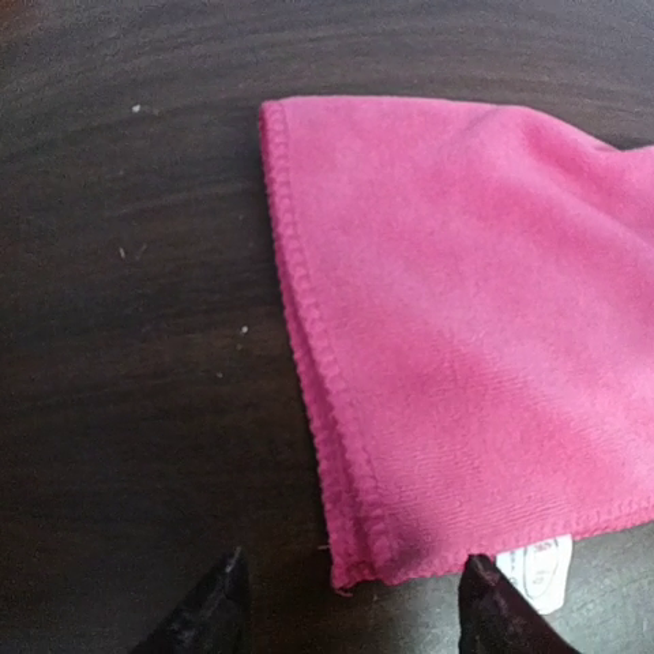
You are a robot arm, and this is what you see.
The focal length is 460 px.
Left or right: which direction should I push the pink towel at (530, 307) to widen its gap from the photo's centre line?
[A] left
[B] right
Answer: B
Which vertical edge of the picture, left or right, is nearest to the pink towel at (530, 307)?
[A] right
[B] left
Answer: A
